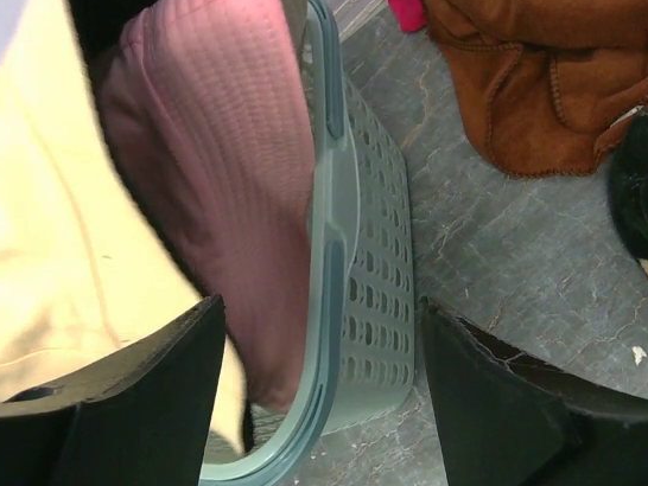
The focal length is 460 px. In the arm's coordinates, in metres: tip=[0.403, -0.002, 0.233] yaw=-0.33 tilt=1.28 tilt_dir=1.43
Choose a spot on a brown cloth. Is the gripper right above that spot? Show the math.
Brown cloth: pixel (553, 56)
Where the gripper would land: (493, 370)
Offset right in the picture ≈ 0.076 m
Offset up in the picture ≈ 0.207 m
Picture right, in the arm's axes = (cos(yaw), sin(yaw)) = (cos(-0.33), sin(-0.33)) = (0.946, -0.324)
Picture up, in the arm's axes = (-sin(yaw), cos(yaw)) = (0.324, 0.946)
Move = offset right * picture right + offset up * picture up = 0.076 * (0.946, -0.324) + 0.207 * (0.324, 0.946) = (0.139, 0.171) m
Goal = tip + move = (0.403, -0.002) + (0.139, 0.171) = (0.542, 0.169) m
Distance to move = sqrt(0.139^2 + 0.171^2) = 0.220 m
Lined up (within 0.02 m)? 0.220 >= 0.02, so no
